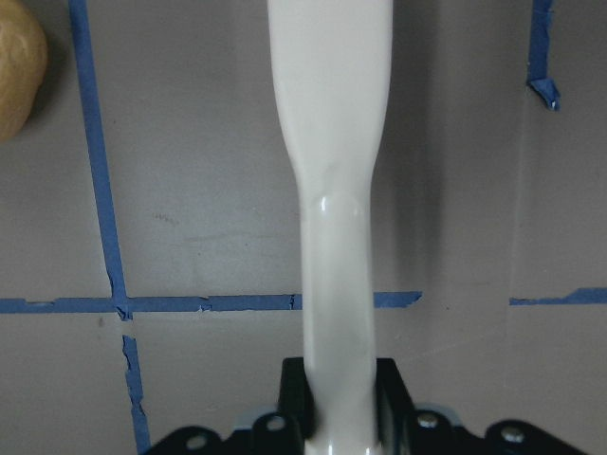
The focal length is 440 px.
The z-distance from the camera to point <518, 75> is 23 centimetres.
When point <365, 112> and point <41, 76> are compared by distance to the camera, the closer is point <365, 112>.
From the viewpoint of this photo, point <505, 207> is 25 centimetres away.
